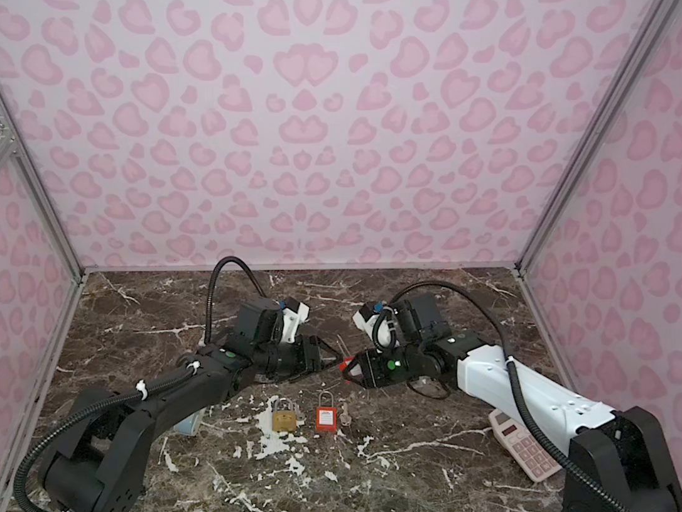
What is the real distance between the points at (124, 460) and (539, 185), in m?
1.07
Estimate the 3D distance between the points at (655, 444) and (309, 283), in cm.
81.7
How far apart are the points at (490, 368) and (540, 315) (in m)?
0.72
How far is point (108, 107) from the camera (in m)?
0.94
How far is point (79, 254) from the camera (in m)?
1.24
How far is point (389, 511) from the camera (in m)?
0.84
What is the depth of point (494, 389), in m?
0.58
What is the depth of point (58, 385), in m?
1.01
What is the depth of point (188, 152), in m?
1.02
